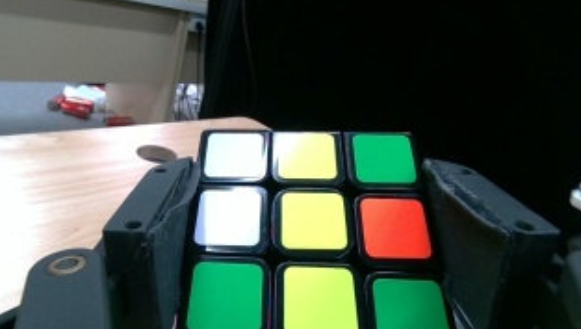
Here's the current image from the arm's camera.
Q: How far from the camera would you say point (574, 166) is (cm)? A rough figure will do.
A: 88 centimetres
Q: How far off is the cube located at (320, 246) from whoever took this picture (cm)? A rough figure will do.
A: 9 centimetres
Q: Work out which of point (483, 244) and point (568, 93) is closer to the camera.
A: point (483, 244)
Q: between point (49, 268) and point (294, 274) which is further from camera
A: point (294, 274)
